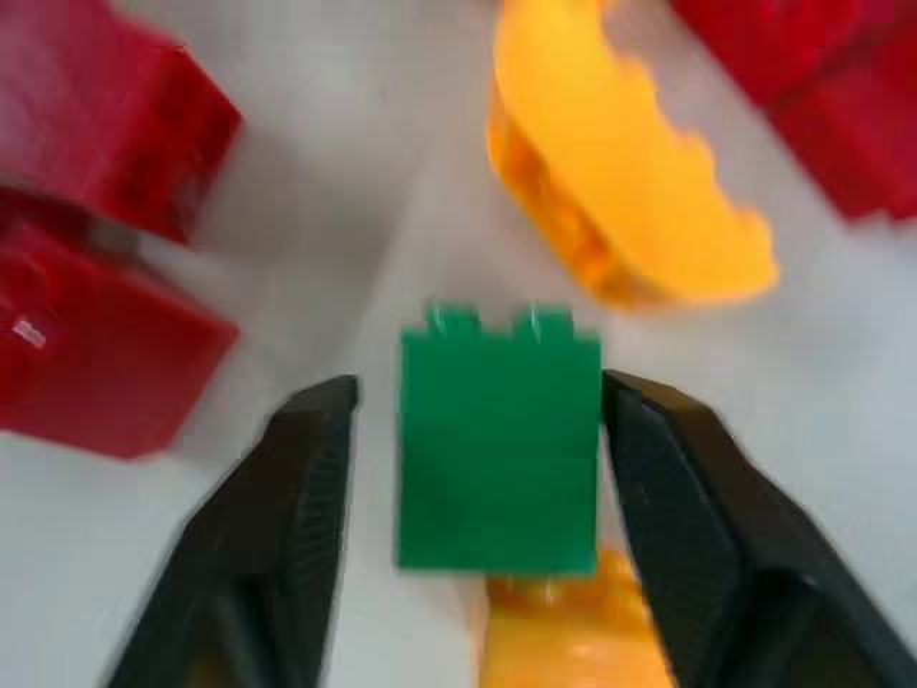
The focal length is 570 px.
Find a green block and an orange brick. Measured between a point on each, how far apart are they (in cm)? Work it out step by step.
Green block: pixel (496, 437), depth: about 9.2 cm
Orange brick: pixel (623, 194), depth: about 8.7 cm
Difference in the image plane: about 4.3 cm
Depth difference = 9.2 - 8.7 = 0.5 cm
Total distance = sqrt(difference in the image plane^2 + depth difference^2) = sqrt(4.3^2 + 0.5^2) = 4.3 cm
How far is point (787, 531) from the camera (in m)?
0.063
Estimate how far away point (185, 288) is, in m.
0.115
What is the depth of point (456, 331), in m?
0.094
